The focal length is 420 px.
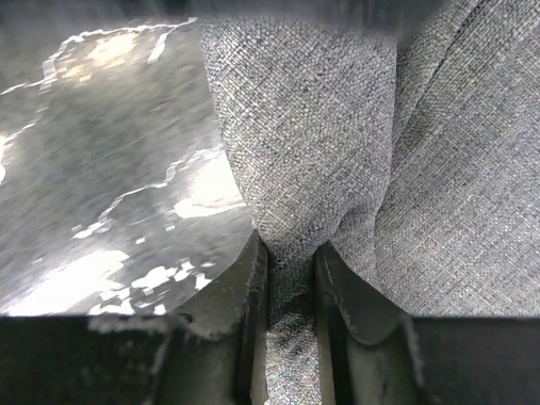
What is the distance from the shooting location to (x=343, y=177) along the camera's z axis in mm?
114

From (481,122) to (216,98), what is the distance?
8.5 cm

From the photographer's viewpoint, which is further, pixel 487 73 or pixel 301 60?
pixel 487 73

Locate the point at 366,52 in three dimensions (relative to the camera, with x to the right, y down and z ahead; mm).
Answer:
(25, -38, 104)

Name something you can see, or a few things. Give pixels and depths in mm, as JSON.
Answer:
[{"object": "napkin", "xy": [486, 142], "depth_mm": 133}]

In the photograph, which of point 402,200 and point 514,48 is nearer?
point 514,48

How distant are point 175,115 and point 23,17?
59 millimetres

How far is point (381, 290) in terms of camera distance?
0.159 metres

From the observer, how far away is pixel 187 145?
151 mm

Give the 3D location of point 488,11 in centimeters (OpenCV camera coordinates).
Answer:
(6.4, -5.6, 11.6)

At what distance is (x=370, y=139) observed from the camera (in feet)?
0.369

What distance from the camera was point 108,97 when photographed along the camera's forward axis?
0.148m

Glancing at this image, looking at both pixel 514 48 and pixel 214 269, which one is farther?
pixel 214 269

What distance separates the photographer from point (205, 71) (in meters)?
0.140

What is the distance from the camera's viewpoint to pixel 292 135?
108 millimetres

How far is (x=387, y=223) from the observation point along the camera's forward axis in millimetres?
148

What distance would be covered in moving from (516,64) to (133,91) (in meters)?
0.126
